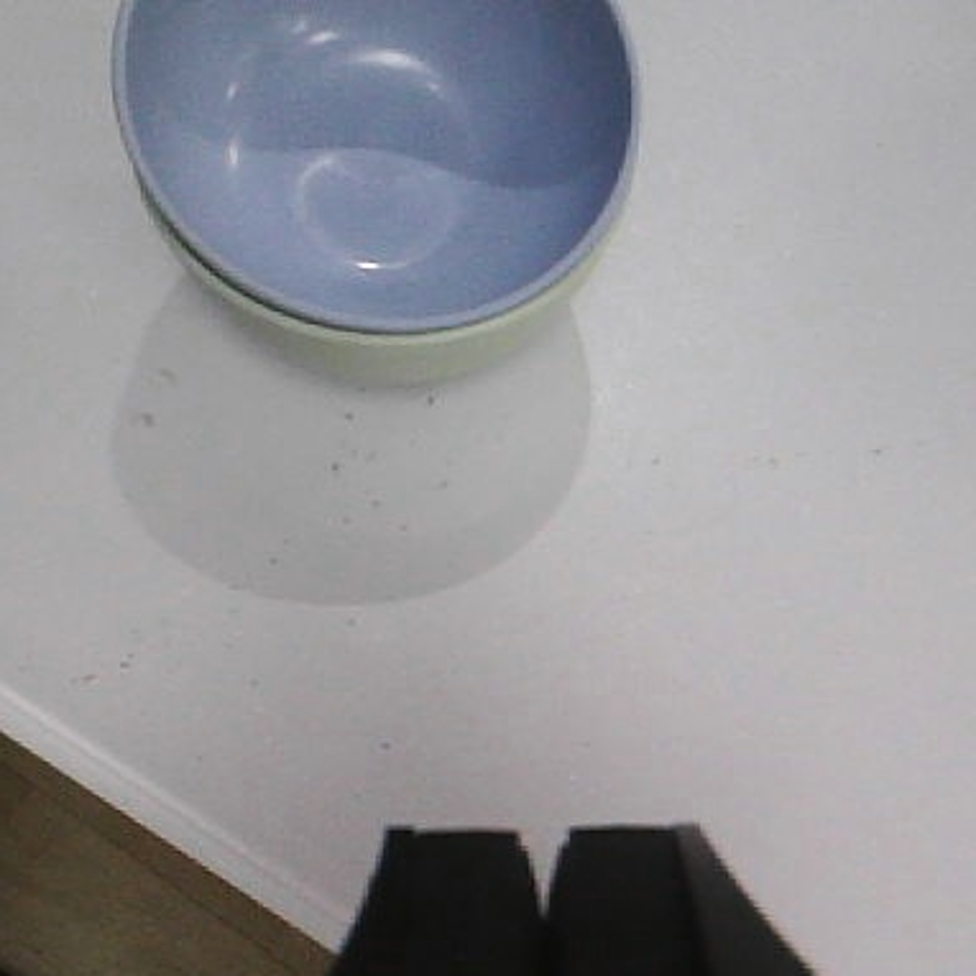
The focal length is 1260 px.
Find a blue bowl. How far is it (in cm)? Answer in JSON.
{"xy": [379, 164], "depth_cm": 38.4}
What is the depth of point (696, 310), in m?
0.397
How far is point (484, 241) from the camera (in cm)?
37.9
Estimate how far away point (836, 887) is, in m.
0.330
